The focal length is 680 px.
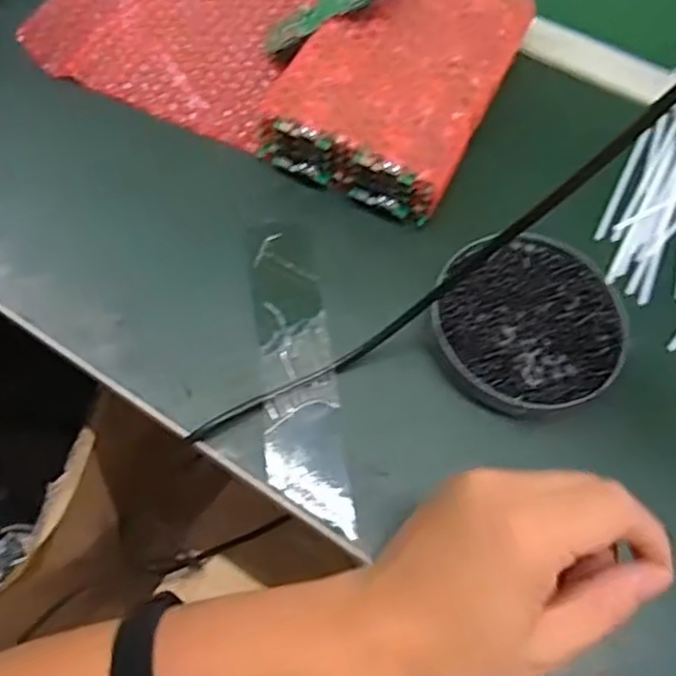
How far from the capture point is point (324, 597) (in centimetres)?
30.5

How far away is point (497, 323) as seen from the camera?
0.427 m

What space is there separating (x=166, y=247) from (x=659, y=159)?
0.362 meters

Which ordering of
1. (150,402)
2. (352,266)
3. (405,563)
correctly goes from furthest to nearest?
(352,266)
(150,402)
(405,563)

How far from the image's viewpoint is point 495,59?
1.570ft

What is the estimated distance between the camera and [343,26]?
0.476m

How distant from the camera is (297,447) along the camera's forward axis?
0.398 m

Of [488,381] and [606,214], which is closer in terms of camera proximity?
[488,381]

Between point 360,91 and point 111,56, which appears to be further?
point 111,56

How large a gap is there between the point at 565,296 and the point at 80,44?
1.318ft

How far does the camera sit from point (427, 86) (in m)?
0.460

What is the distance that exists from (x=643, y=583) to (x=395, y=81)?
33.0 cm

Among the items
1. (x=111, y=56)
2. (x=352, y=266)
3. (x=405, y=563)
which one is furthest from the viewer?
(x=111, y=56)

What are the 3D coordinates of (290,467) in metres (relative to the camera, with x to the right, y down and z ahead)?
(-0.028, 0.073, 0.394)

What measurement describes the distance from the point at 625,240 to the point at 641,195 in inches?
1.71

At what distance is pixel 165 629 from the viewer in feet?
1.021

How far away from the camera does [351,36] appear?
47.4 cm

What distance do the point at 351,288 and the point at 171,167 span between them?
16.2 centimetres

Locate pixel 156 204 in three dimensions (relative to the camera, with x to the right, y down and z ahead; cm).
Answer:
(-13.1, -9.6, 47.2)

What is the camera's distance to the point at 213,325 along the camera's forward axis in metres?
0.430

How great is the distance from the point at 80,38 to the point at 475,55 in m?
0.305

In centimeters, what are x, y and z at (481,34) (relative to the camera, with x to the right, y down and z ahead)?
(10.4, -22.0, 48.4)
